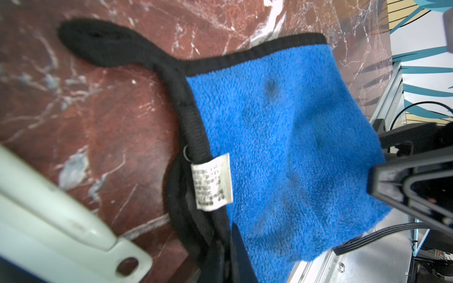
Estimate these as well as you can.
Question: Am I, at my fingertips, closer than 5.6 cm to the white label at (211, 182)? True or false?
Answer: True.

